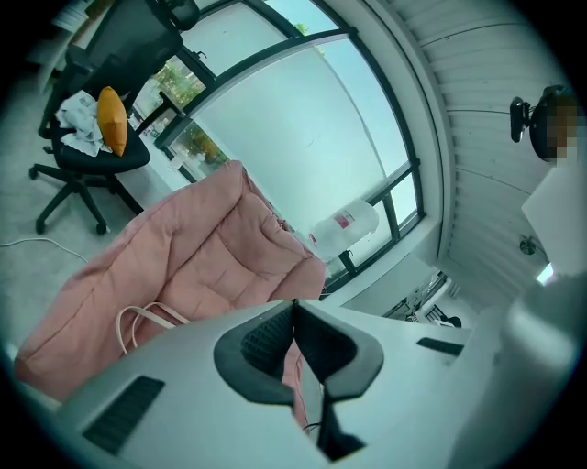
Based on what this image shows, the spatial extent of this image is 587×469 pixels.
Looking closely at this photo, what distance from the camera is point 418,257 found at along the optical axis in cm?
183.9

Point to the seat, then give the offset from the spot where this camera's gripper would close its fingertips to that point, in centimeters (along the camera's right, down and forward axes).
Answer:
[202,247], offset (-31.7, 0.0, 32.2)

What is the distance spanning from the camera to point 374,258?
6.443ft

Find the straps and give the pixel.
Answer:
[138, 316]

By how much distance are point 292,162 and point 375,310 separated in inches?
79.51

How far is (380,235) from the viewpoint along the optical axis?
1.880 m

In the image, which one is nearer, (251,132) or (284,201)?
(251,132)

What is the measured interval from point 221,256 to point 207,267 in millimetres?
64

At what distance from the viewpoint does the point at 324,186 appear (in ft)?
4.704

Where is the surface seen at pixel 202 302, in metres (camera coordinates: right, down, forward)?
(-0.322, 0.256, 0.421)

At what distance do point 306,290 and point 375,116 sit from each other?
6.267ft

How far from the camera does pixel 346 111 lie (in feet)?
3.615

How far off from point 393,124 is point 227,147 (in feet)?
6.375

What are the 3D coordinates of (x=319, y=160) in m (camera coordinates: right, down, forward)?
(0.285, -0.726, 1.299)

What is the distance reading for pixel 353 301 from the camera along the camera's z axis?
174.2 centimetres

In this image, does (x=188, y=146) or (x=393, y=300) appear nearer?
(x=188, y=146)

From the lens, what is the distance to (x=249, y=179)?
527 mm

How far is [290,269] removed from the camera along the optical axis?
0.632 m

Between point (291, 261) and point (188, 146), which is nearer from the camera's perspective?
point (291, 261)
